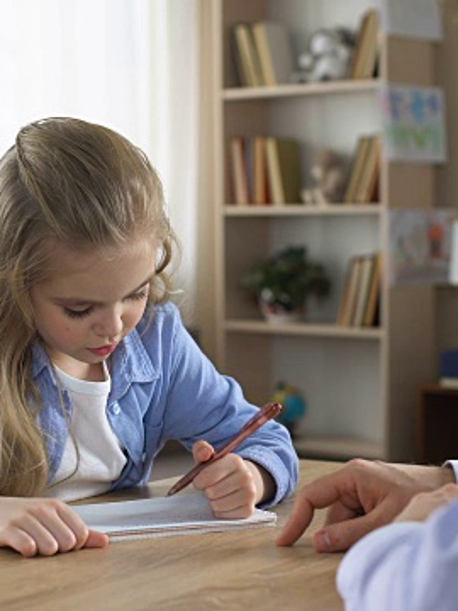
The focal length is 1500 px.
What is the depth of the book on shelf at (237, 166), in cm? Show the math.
Opposite edges: (235, 136), (242, 205)
Actual span ≈ 25.1 cm
Apparent span = √((242 − 235)² + (205 − 136)²) = 69 px
Distance from the camera = focal length × actual span ÷ apparent span = 1500 × 25.1 ÷ 69 = 545.7 cm
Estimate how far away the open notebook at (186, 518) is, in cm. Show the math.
Opposite edges: (88, 527), (271, 512)
Actual span ≈ 19.8 cm
Apparent span = √((271 − 88)² + (527 − 512)²) = 184 px
Distance from the camera = focal length × actual span ÷ apparent span = 1500 × 19.8 ÷ 184 = 161.4 cm
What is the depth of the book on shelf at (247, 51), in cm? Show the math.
Opposite edges: (241, 23), (252, 87)
Actual span ≈ 23.2 cm
Apparent span = √((252 − 241)² + (87 − 23)²) = 65 px
Distance from the camera = focal length × actual span ÷ apparent span = 1500 × 23.2 ÷ 65 = 535.4 cm
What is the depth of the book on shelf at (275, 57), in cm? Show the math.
Opposite edges: (267, 21), (281, 84)
Actual span ≈ 22.8 cm
Apparent span = √((281 − 267)² + (84 − 21)²) = 65 px
Distance from the camera = focal length × actual span ÷ apparent span = 1500 × 22.8 ÷ 65 = 526.2 cm
